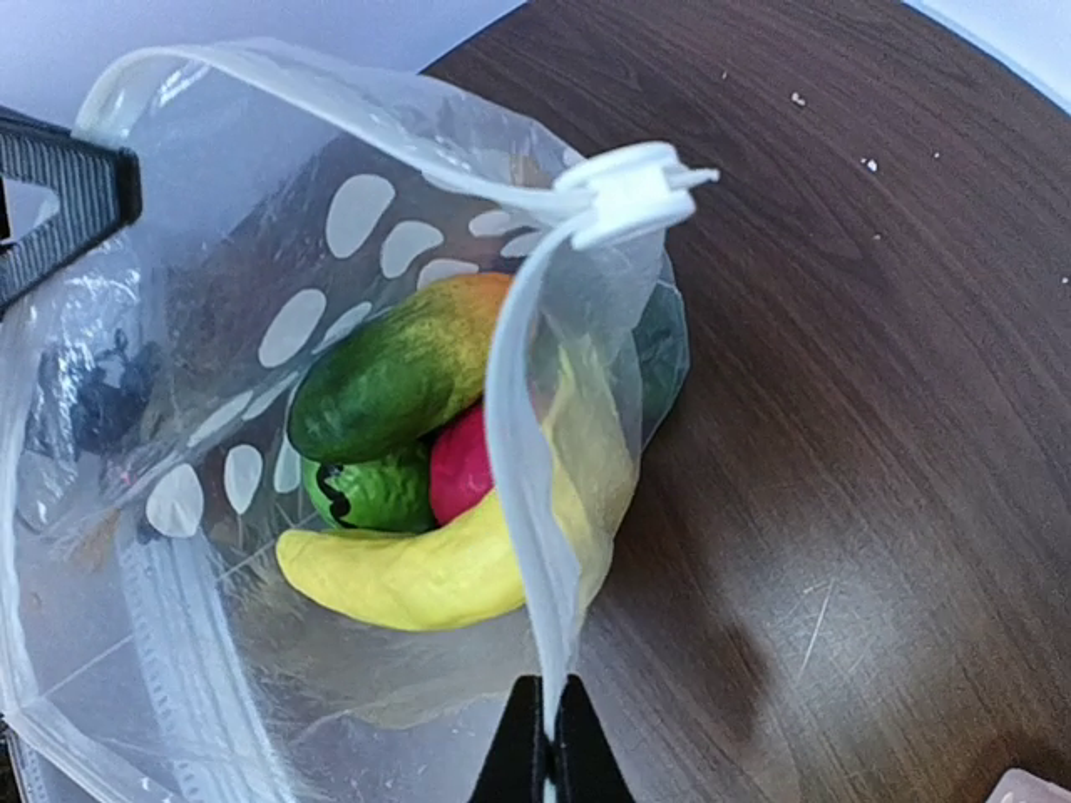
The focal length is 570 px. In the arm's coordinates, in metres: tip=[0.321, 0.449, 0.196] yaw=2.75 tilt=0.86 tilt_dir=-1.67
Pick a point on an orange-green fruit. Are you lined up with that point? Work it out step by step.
Orange-green fruit: pixel (407, 372)
Spot straight below the gripper: (673, 648)
Offset right in the image ≈ -0.078 m
Offset up in the image ≈ 0.107 m
Image right, in the arm's axes = (cos(yaw), sin(yaw)) = (cos(2.75), sin(2.75)) = (-0.924, 0.382)
Image up, in the arm's axes = (-sin(yaw), cos(yaw)) = (-0.382, -0.924)
Move = offset right × image right + offset up × image up = -0.078 × (-0.924, 0.382) + 0.107 × (-0.382, -0.924) = (0.031, -0.129) m
Goal = tip + move = (0.321, 0.449) + (0.031, -0.129) = (0.352, 0.320) m
Distance to move = √(0.031² + (-0.129)²) = 0.133 m
Lined up (within 0.02 m)? 0.133 ≥ 0.02, so no
